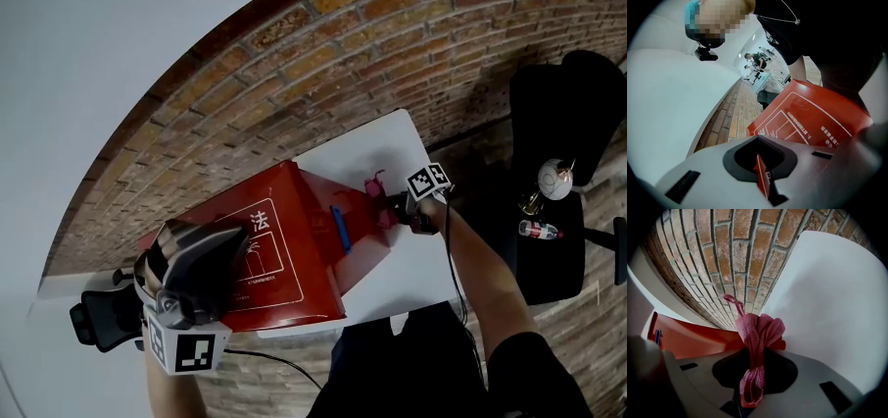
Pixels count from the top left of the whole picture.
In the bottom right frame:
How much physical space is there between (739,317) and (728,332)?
44 mm

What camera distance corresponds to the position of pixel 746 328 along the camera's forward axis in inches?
3.82

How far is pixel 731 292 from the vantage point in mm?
316

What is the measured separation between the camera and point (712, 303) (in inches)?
16.45

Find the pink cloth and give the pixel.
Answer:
[759,329]

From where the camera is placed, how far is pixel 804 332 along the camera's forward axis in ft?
0.310

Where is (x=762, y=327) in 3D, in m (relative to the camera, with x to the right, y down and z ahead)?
(0.011, 0.019, 0.106)

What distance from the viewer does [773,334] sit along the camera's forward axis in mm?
107

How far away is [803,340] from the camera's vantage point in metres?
0.094

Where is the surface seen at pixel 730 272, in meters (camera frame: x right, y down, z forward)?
(-0.102, -0.180, 0.208)

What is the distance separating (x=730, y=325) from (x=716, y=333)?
37.09 inches

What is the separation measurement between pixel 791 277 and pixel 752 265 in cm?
14.3

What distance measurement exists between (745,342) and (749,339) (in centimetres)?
1.0

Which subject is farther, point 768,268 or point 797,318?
point 768,268

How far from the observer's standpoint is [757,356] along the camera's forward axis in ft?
0.301

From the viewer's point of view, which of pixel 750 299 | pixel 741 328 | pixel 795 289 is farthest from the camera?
pixel 750 299

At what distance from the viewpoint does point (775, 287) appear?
251mm

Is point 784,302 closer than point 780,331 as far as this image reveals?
No
